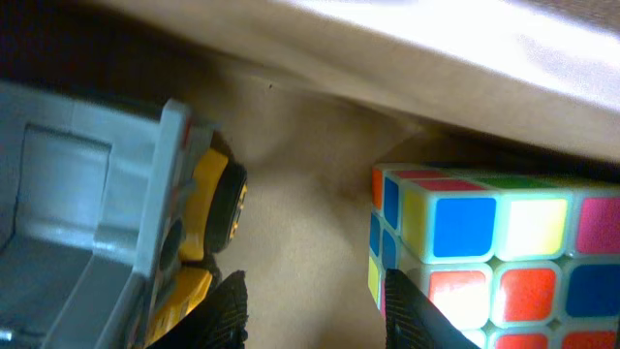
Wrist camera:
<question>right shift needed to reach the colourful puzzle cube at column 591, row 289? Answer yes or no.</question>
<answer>Yes.</answer>
